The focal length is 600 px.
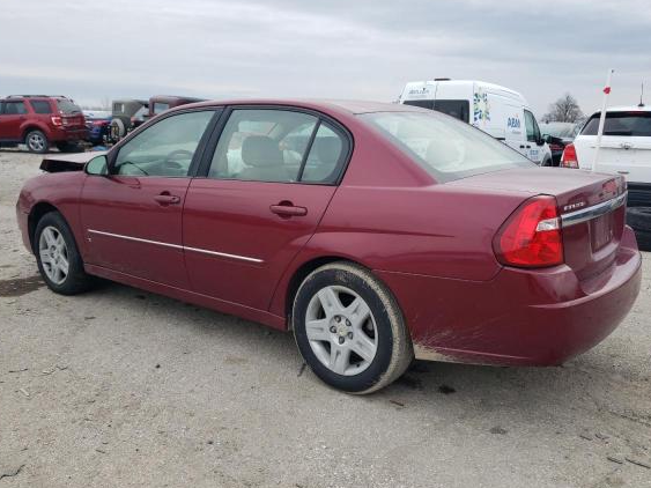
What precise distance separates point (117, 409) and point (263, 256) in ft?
3.58

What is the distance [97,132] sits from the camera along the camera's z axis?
21.3 m

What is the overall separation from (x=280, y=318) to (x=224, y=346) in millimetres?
635

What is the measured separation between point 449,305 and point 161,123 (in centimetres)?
252

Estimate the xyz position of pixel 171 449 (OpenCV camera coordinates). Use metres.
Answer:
(-0.69, 0.92, 2.72)

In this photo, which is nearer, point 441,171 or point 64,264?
point 441,171

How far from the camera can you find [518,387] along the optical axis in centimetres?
334

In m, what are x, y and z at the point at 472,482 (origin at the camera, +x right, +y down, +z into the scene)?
(0.60, 0.98, 2.46)

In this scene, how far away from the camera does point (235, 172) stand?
364cm

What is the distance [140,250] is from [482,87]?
8.49 m

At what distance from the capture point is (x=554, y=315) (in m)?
2.56

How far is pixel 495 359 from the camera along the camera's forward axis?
273 cm

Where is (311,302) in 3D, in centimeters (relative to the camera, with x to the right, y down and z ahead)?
(-7, 31, 325)

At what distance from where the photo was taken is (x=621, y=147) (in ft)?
25.1

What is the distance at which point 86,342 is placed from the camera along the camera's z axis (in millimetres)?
3934

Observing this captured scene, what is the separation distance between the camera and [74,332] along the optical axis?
4112 millimetres

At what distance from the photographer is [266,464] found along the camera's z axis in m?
2.61

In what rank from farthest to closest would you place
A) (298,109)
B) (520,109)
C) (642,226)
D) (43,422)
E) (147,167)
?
(520,109) > (642,226) > (147,167) > (298,109) > (43,422)

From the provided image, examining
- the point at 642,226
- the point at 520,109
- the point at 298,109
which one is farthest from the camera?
the point at 520,109

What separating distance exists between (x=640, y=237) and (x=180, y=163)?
548 cm

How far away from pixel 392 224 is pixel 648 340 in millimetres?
2288

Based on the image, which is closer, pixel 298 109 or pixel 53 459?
pixel 53 459
